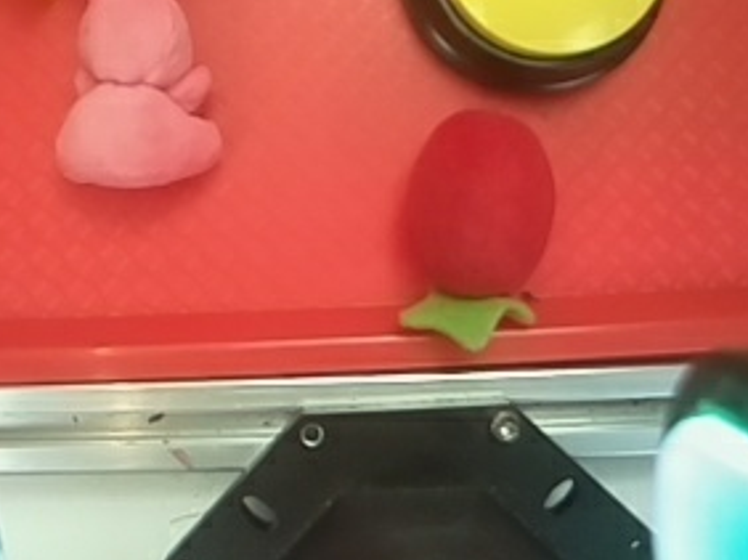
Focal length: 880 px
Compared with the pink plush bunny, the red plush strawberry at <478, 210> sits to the right in the photo.
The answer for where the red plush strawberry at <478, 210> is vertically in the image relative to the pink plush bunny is down.
